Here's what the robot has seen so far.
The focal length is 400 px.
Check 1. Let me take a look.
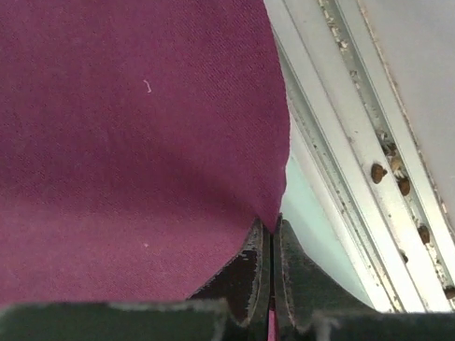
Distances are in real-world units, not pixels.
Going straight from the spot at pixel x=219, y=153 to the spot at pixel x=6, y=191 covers 8.6 cm.
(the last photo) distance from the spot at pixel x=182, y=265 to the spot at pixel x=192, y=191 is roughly 3.6 cm
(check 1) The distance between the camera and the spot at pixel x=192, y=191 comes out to 16.8 cm.
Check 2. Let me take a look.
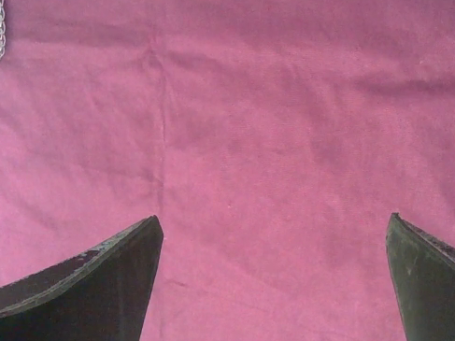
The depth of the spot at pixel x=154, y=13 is 28.7 cm.
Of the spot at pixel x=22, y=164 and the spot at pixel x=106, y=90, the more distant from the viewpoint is the spot at pixel x=22, y=164.
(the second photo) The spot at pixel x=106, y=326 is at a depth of 10.5 cm.
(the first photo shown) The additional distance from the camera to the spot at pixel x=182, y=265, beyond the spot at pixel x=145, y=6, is 2.6 cm.
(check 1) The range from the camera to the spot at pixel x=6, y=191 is 17.0 cm.
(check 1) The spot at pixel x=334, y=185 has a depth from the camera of 19.5 cm.
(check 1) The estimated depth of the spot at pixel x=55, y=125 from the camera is 16.6 cm.
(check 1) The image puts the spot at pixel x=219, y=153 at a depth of 15.9 cm.
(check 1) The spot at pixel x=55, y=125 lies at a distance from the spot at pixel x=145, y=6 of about 5.8 cm.
